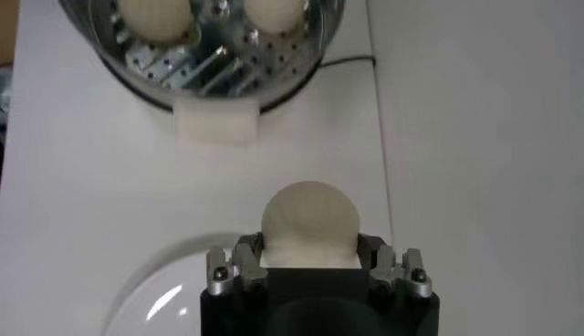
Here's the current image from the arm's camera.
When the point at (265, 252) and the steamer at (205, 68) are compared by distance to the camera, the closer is the point at (265, 252).
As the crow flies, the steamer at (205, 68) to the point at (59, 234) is 0.32 m.
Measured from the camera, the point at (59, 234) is 0.43 m away.
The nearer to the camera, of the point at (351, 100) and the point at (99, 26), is the point at (99, 26).
